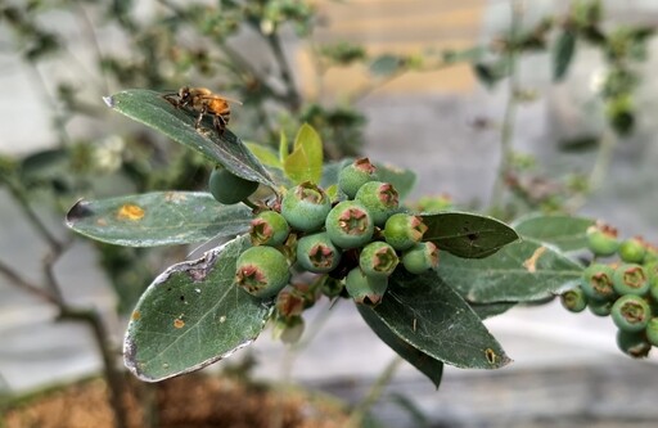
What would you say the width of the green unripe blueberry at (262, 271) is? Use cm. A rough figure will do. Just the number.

1

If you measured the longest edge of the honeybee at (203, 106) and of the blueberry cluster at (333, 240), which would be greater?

blueberry cluster

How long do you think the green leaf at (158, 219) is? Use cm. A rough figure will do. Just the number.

4

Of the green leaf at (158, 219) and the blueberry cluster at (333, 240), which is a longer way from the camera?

green leaf

